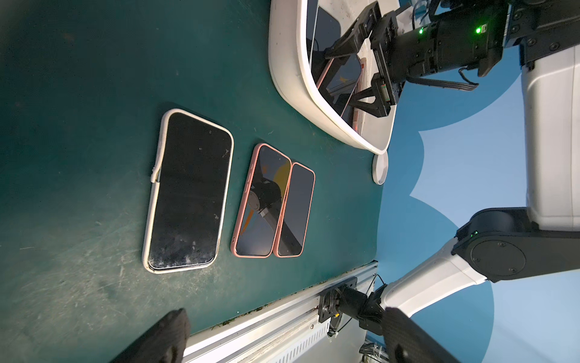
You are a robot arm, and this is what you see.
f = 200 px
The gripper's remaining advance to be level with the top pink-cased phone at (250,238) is 16 cm.
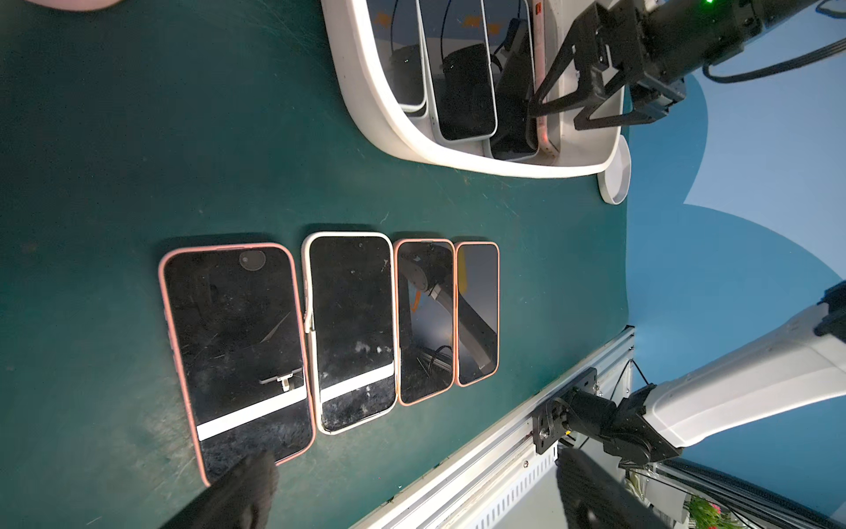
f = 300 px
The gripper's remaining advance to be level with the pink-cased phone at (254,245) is 12 cm.
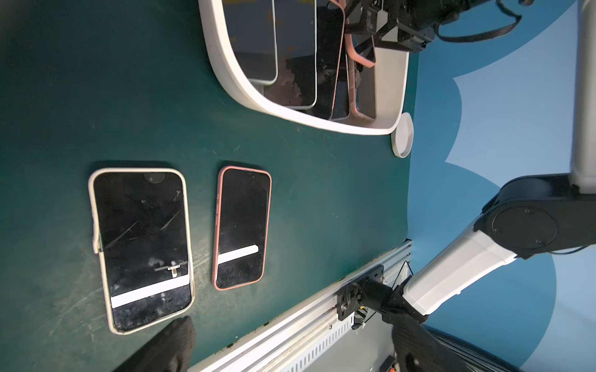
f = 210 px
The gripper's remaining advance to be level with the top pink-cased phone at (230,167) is 18 cm.
